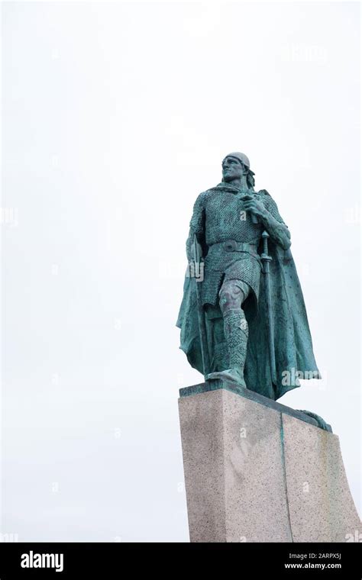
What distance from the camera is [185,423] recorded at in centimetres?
1319

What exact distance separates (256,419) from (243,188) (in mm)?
3397

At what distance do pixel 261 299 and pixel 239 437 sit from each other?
7.49 ft

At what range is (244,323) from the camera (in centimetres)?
1380

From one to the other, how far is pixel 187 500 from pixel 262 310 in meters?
2.86

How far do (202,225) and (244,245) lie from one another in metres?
0.75

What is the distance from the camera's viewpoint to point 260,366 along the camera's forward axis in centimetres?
1453

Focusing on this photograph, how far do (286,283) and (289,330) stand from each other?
640mm

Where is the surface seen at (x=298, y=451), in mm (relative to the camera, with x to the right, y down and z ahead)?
(1423, 1948, 13555)

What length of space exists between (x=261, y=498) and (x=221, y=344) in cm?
232

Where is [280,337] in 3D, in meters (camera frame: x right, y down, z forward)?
(1.29, 0.62, 14.60)

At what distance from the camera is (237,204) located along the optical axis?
14.6m

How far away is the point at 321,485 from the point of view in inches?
542

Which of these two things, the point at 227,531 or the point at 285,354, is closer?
the point at 227,531

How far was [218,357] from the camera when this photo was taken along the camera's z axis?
565 inches

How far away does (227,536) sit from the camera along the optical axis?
1230 cm

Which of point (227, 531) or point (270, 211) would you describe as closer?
point (227, 531)

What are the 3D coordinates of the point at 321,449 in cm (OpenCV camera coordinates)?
(176, 199, 1402)

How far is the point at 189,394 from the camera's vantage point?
520 inches

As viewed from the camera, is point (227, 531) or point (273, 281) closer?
point (227, 531)

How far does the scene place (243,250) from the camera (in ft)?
47.1
